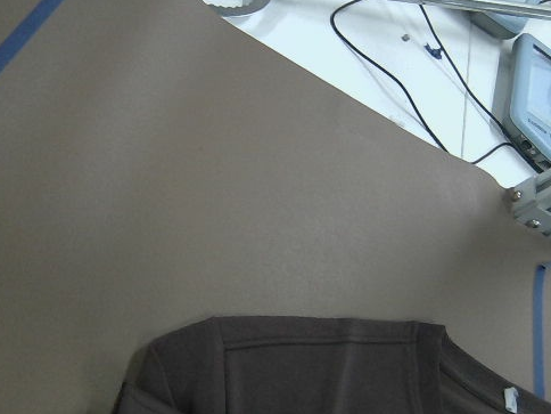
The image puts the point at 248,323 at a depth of 29 centimeters.
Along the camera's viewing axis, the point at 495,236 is 43 centimeters out.
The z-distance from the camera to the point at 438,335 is 36 centimeters.
